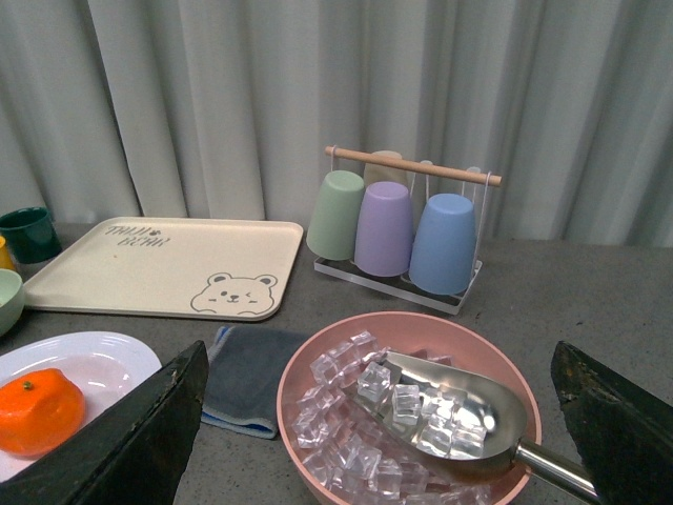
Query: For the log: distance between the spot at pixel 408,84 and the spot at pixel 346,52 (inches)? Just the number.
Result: 4.2
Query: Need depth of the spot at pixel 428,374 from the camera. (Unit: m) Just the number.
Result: 0.355
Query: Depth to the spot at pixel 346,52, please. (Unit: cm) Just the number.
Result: 62.4
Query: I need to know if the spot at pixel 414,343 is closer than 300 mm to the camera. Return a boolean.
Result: False
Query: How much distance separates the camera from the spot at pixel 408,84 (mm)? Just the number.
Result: 638
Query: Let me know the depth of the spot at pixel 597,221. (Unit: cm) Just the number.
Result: 74.5
